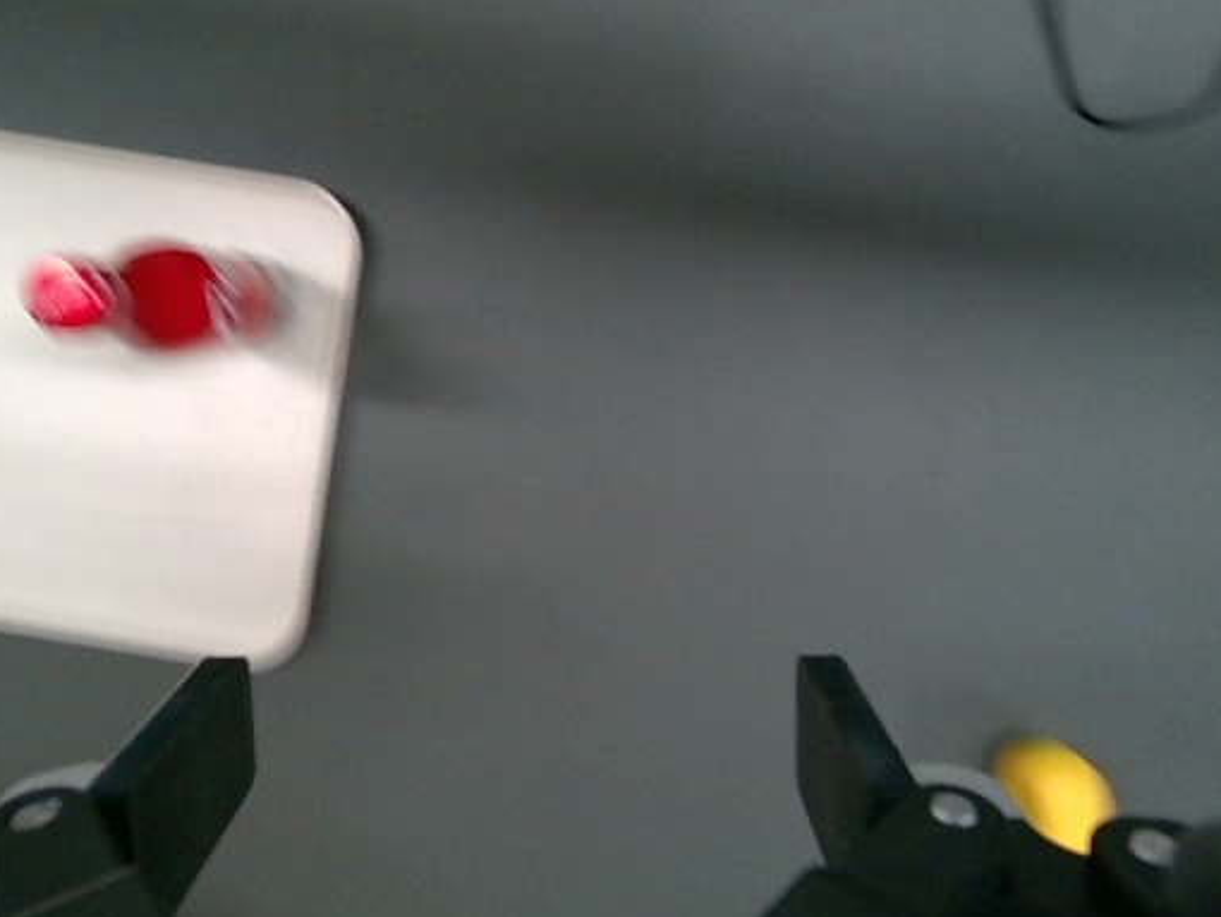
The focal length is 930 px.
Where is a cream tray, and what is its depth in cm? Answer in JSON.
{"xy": [37, 501], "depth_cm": 50.6}
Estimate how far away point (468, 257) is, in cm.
50.9
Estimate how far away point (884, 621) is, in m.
0.519
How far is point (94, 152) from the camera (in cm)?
50.1
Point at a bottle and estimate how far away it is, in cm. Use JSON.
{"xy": [154, 298], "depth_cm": 37.7}
